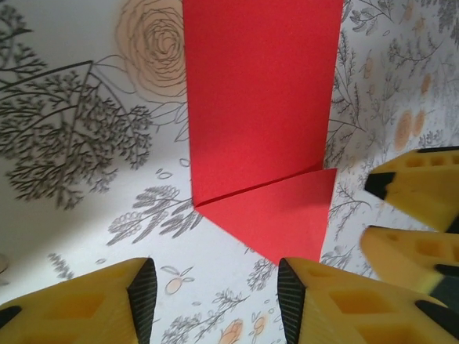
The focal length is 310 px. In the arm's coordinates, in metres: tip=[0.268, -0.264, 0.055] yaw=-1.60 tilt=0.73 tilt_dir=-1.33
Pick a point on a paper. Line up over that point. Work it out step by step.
Paper: at (261, 52)
Where the gripper would land: (150, 225)
Gap right in the image: about 0.061 m
Gap up in the image: about 0.068 m
Image right, in the arm's axes = (cos(yaw), sin(yaw)) = (cos(-1.60), sin(-1.60)) = (-0.029, -1.000)
Image up, in the arm's axes = (-sin(yaw), cos(yaw)) = (1.000, -0.029)
Move = gap right * image right + gap up * image up = 0.061 * (-0.029, -1.000) + 0.068 * (1.000, -0.029) = (0.066, -0.063) m
New position = tip + move = (0.268, -0.264) + (0.066, -0.063) = (0.334, -0.327) m
Length of the move = sqrt(0.066^2 + (-0.063)^2) = 0.091 m
Lined up before moving (within 0.02 m)? 0.091 >= 0.02, so no
